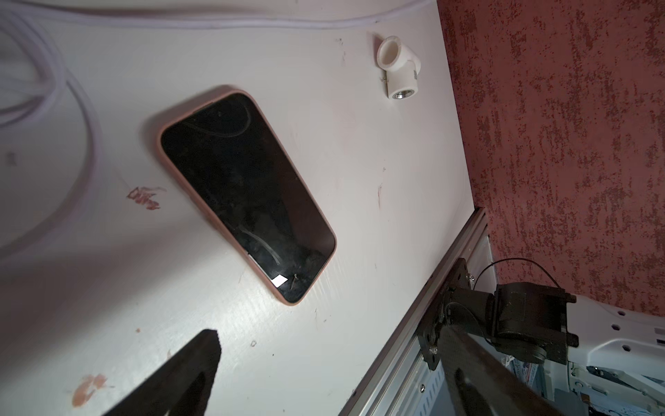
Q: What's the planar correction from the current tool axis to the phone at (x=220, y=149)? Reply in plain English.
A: The in-plane displacement from the gripper axis to the phone at (x=220, y=149) amounts to 73 mm left and 49 mm up.
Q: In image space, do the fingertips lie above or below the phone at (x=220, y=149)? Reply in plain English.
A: The fingertips appear below the phone at (x=220, y=149) in the photo.
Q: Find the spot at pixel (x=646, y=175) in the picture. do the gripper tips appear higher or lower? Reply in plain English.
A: In the picture, the gripper tips appear lower than the spot at pixel (x=646, y=175).
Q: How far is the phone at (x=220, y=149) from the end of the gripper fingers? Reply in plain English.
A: Measured at the fingertips, my distance to the phone is 128 mm.
